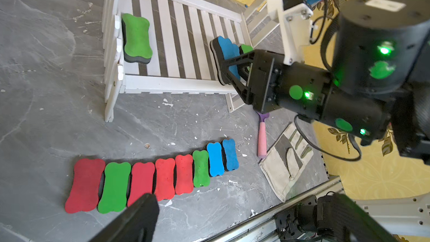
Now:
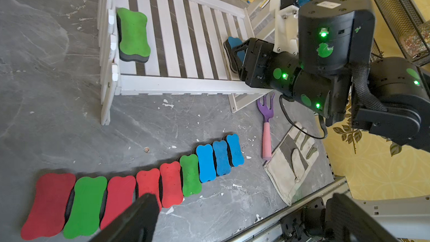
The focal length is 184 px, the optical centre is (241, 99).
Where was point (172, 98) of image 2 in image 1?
[172, 97]
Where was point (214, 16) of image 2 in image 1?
[212, 20]
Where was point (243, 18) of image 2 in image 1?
[240, 22]
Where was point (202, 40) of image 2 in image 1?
[200, 43]
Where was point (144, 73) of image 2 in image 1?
[146, 73]
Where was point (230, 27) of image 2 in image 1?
[228, 31]
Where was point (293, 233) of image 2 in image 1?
[287, 228]
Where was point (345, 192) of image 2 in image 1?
[340, 191]
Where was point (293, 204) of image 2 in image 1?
[287, 201]
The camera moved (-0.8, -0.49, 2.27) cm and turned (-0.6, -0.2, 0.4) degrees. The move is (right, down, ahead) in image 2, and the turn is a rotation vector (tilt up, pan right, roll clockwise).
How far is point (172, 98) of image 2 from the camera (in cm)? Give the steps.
Match in image 1: (172, 97)
Lens distortion: small
With the camera's turn undone = (172, 97) rotated by (0.6, 0.2, -0.4) degrees = (173, 96)
Shift in y = 96 - 98 = -2 px, too small to triangulate
Depth by eye: about 41.7 cm
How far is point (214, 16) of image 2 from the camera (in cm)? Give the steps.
Match in image 1: (212, 20)
Lens distortion: small, but non-square pixels can throw off triangulation
Depth by eye: about 41.4 cm
